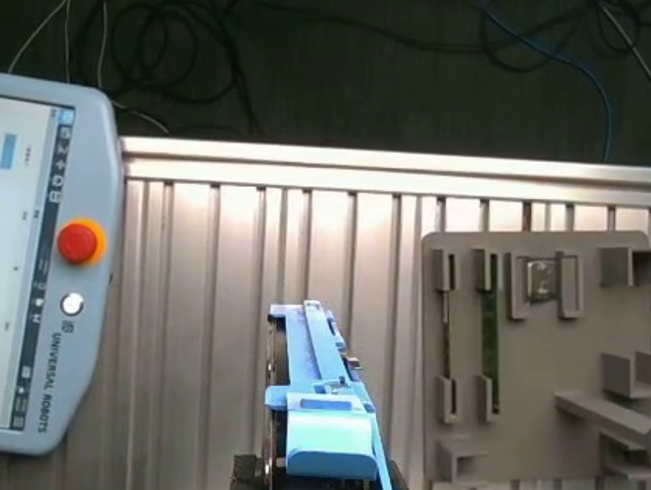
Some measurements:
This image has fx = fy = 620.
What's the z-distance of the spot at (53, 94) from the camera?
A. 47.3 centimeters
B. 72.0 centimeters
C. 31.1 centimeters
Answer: A
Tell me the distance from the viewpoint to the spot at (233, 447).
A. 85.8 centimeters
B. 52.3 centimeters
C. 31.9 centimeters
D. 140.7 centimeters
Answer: B
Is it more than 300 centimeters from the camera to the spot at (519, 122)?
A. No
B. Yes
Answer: A
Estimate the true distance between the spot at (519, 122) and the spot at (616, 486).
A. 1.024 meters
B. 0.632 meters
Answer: A
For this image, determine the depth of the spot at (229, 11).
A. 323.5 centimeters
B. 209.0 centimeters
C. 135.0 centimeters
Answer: C
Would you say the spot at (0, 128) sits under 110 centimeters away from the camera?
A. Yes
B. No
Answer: A
